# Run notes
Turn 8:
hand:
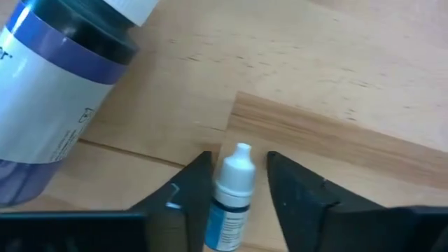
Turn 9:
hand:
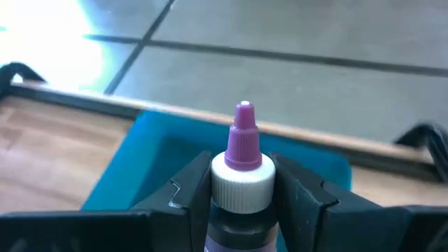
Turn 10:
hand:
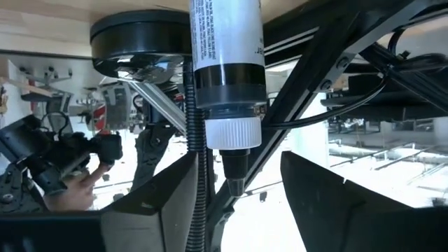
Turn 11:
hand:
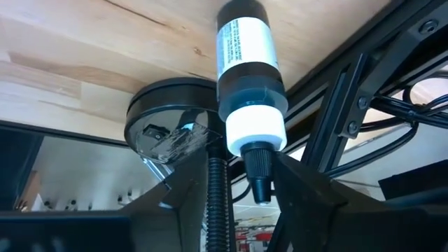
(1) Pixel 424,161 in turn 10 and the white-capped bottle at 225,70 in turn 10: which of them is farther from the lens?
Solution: Pixel 424,161 in turn 10 is deeper.
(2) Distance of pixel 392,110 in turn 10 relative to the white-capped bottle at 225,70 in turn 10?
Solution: roughly 488mm
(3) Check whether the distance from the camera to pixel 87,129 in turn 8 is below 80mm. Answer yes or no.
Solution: No.
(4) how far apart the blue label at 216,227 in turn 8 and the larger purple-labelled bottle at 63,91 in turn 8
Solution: I get 80mm.
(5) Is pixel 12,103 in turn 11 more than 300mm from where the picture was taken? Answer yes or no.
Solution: No.
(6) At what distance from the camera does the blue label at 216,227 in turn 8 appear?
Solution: 103mm.
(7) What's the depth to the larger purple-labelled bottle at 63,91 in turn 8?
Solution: About 69mm.
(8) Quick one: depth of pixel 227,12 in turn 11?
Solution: Roughly 141mm.
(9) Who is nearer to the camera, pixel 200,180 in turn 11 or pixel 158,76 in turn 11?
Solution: The nearer one is pixel 200,180 in turn 11.
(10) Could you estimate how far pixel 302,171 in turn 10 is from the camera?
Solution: Approximately 84mm.
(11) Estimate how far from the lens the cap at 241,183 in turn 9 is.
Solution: Depth: 82mm.
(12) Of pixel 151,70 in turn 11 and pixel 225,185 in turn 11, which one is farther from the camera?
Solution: Probably pixel 225,185 in turn 11.
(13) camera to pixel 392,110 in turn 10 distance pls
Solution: It's 456mm away.
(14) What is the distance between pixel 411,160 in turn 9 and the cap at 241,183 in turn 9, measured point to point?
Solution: Looks like 304mm.
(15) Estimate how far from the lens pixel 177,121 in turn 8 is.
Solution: About 101mm.
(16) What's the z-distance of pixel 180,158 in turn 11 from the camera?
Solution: I'd say 255mm.
